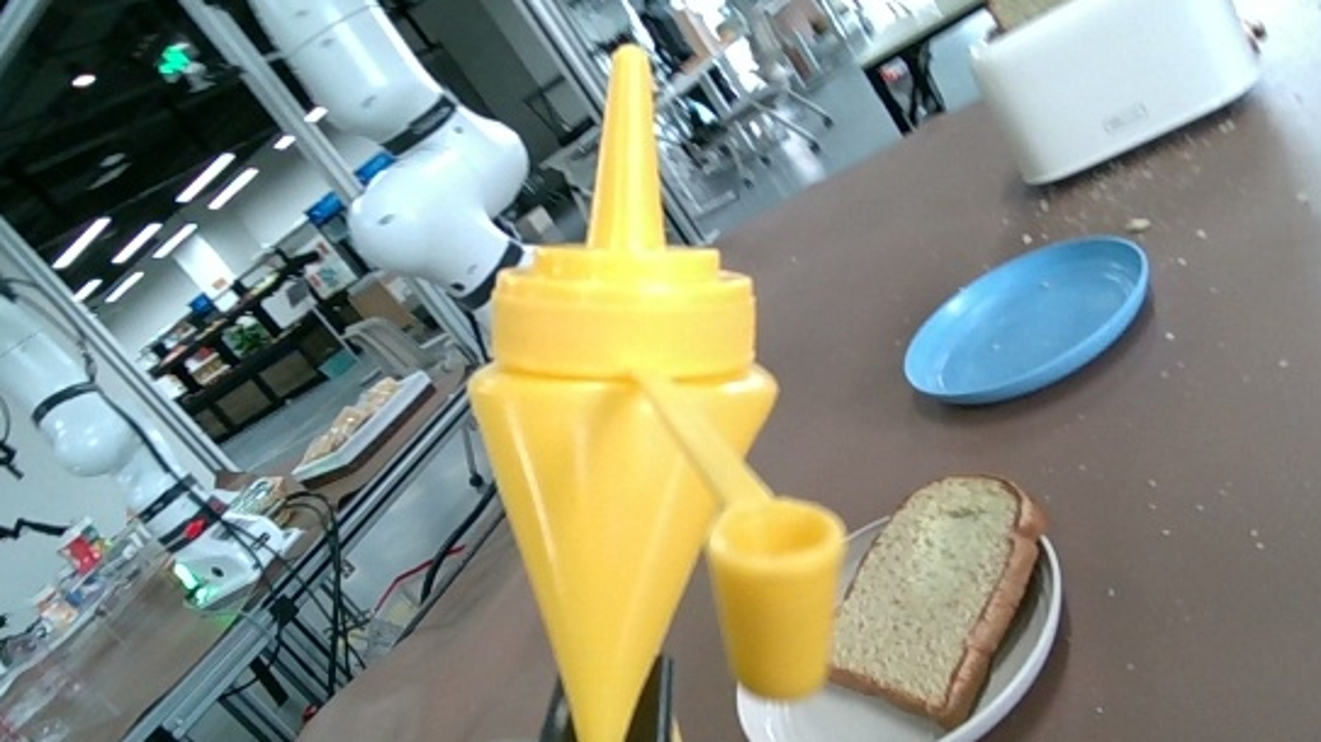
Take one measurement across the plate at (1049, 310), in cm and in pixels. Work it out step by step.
True span ≈ 19.2 cm
Edge pixels: (911, 381), (1146, 264)
Span in pixels = √((1146 - 911)² + (381 - 264)²) = 263 px
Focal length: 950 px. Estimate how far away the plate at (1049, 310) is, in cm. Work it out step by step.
Distance = focal length · true span / span in pixels = 950 · 19.2 / 263 = 69.4 cm
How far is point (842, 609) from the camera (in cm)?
55.7
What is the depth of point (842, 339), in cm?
97.0
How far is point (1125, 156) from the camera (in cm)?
92.8
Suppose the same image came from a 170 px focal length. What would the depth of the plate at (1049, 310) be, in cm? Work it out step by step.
Distance = focal length · true span / span in pixels = 170 · 19.2 / 263 = 12.4 cm
